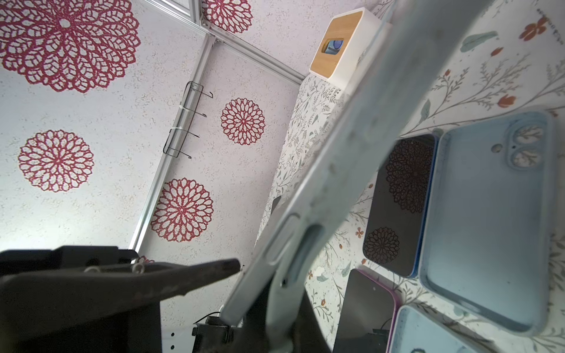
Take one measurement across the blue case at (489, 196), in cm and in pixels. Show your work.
Real size: about 15.4 cm
Opposite edges: (481, 317), (495, 118)
Size in the image = sqrt((495 - 481)^2 + (317 - 118)^2) = 199 px
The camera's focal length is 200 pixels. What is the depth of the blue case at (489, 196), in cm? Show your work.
Depth = focal length * real size / size in the image = 200 * 15.4 / 199 = 15.5 cm
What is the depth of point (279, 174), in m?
0.689
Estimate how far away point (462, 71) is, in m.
0.216
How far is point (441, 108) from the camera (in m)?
0.225
